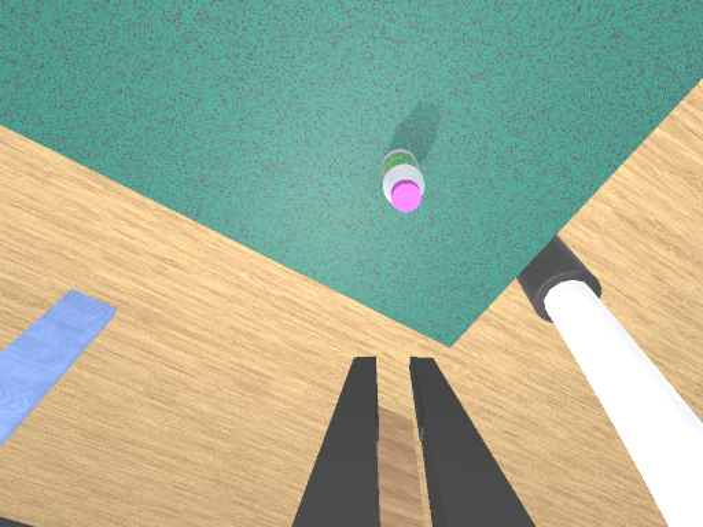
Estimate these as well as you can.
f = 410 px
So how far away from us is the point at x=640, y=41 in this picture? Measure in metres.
about 0.43 m
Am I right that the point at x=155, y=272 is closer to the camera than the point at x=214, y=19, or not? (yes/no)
no
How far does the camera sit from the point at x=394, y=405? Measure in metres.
about 2.00 m
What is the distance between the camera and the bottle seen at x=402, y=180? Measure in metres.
about 0.42 m
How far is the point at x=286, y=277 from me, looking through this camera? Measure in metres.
about 1.66 m
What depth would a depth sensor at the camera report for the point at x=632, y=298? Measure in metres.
about 1.65 m
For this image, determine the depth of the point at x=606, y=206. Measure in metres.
about 1.46 m
